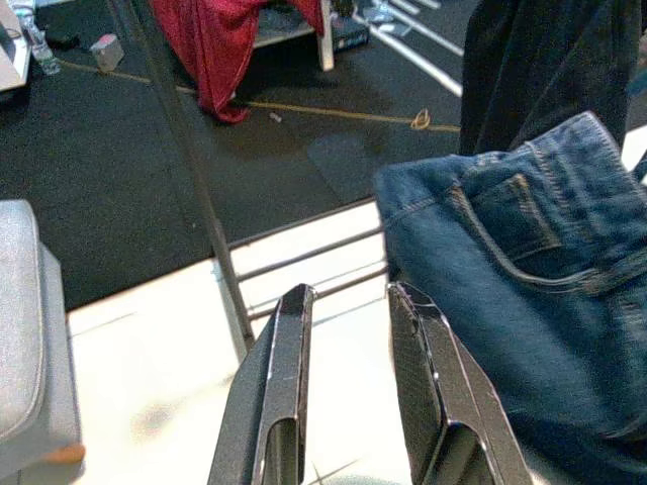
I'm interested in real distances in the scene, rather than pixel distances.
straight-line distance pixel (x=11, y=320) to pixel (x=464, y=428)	30.8 inches
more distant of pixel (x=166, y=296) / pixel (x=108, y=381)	Pixel (x=166, y=296)
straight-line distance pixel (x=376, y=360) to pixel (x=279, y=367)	34.2 inches
